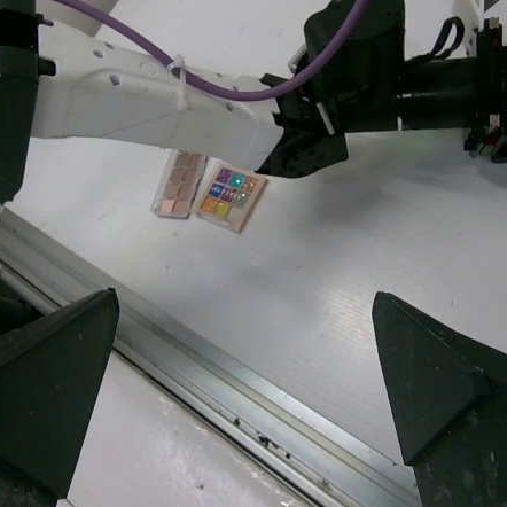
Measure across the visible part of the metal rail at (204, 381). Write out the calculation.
Actual size ≈ 6.6 cm
Edges: (188, 407), (224, 352)
Apparent size = sqrt((224 - 188)^2 + (407 - 352)^2) = 66 px
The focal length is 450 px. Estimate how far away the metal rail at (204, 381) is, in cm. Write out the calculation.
Depth = focal length * actual size / apparent size = 450 * 6.6 / 66 = 45.0 cm
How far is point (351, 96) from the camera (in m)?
0.347
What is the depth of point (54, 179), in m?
0.675
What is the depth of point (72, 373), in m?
0.117
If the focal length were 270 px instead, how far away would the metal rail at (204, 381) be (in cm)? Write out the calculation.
Depth = focal length * actual size / apparent size = 270 * 6.6 / 66 = 27.0 cm
